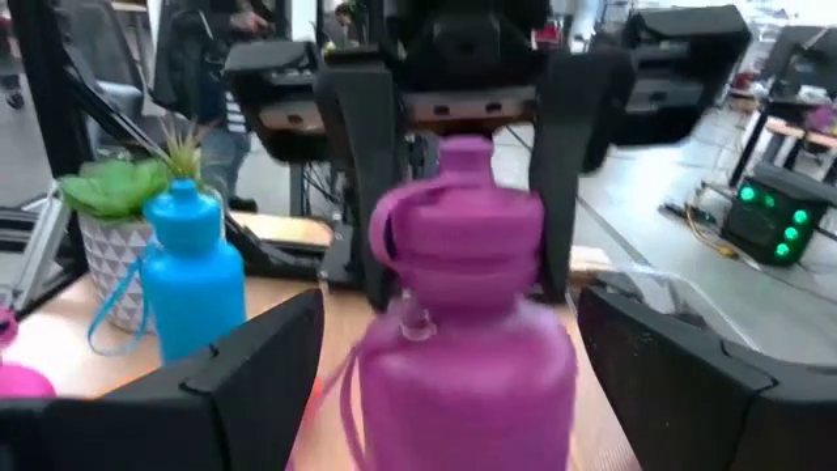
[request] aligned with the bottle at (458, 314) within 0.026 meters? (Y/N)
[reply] Y
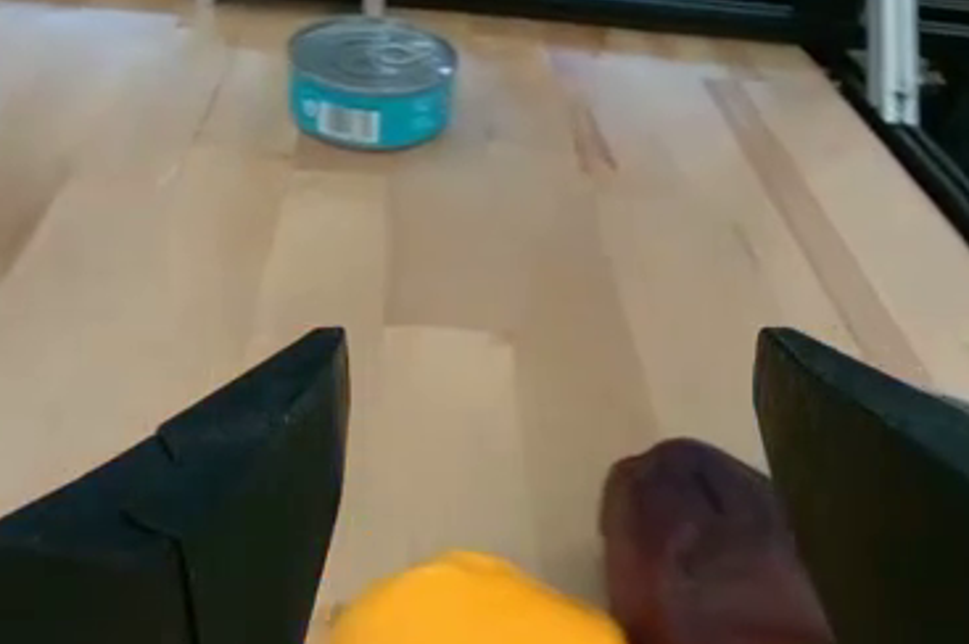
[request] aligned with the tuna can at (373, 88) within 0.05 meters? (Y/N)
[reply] N
